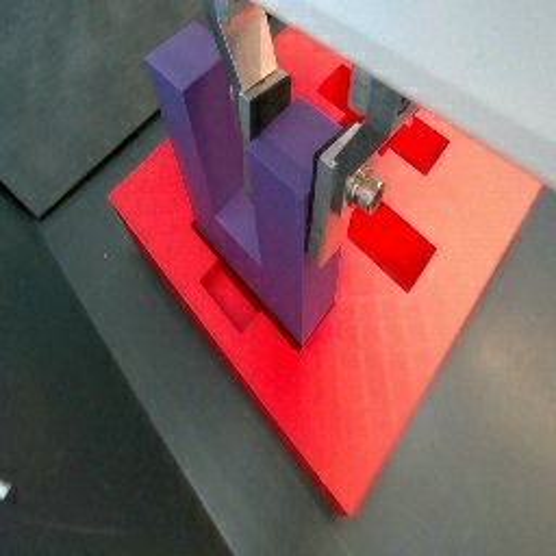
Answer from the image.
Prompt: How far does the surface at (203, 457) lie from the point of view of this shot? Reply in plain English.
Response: Estimated at 23.4 centimetres.

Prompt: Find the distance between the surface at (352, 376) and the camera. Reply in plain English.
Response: 19.5 centimetres.

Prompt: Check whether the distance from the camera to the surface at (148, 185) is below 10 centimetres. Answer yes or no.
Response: No.

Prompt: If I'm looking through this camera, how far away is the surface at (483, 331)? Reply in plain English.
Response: Roughly 25.3 centimetres.

